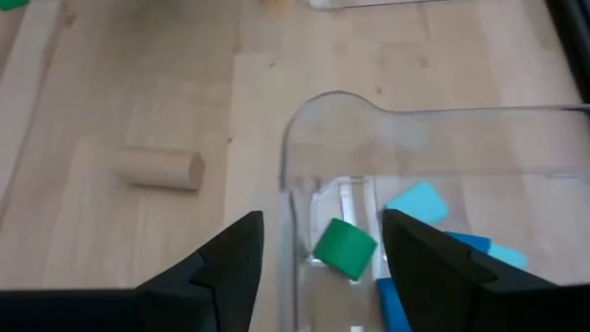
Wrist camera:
How far away does the point at (110, 272) sit from the point where this was shot? In centimeters, please. No need to be exact. Tell me briefly.
Answer:
The camera depth at the point at (110, 272) is 24 centimetres.
How far away does the point at (45, 76) sit from the point where this was shot? In centimeters, please. No need to be exact. Tell me briefly.
Answer:
The camera depth at the point at (45, 76) is 31 centimetres.
How far away does the point at (421, 174) sit from the point where this was shot? In centimeters, please. No need to be exact. Tell me briefly.
Answer:
The camera depth at the point at (421, 174) is 25 centimetres.
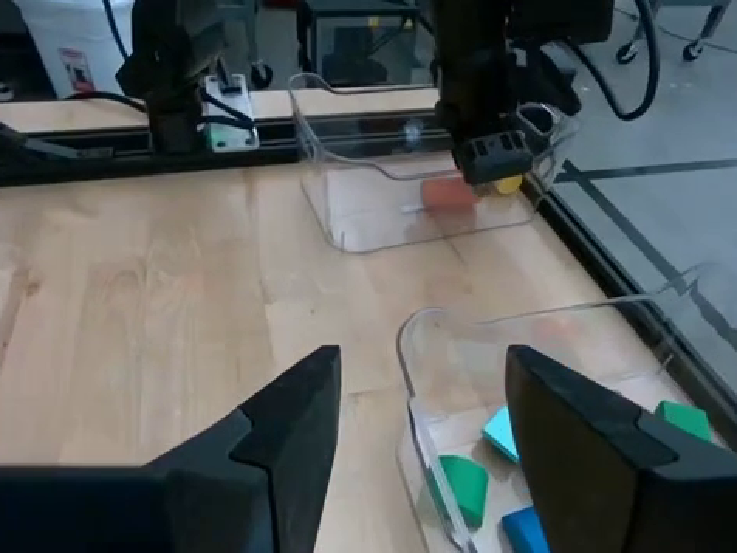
How far away does the point at (319, 355) sit from the point where this was shot? In centimeters, please. No need to be exact. Tell me briefly.
Answer:
The camera depth at the point at (319, 355) is 10 centimetres.
How far away does the point at (373, 64) sit from the point where this was shot? In centimeters, please. No need to be exact. Tell me briefly.
Answer:
The camera depth at the point at (373, 64) is 238 centimetres.
How far away does the point at (463, 389) sit from the point where this was shot? In centimeters, please. No need to be exact. Tell me briefly.
Answer:
The camera depth at the point at (463, 389) is 37 centimetres.
